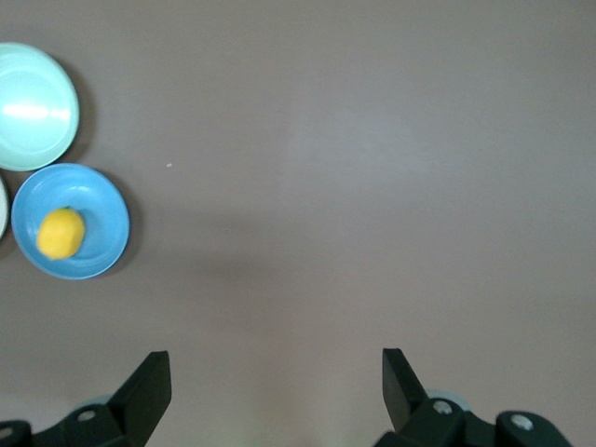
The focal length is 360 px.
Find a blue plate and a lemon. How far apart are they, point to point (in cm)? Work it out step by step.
Blue plate: at (102, 199), depth ≈ 60.9 cm
Lemon: at (60, 234), depth ≈ 56.9 cm
Difference in the image plane ≈ 7.3 cm
Depth difference = 60.9 - 56.9 = 4.0 cm
Distance = √(difference in the image plane² + depth difference²) = √(7.3² + 4.0²) = 8.3 cm
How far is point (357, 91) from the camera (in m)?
0.59
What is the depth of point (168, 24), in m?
0.58
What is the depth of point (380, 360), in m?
0.66
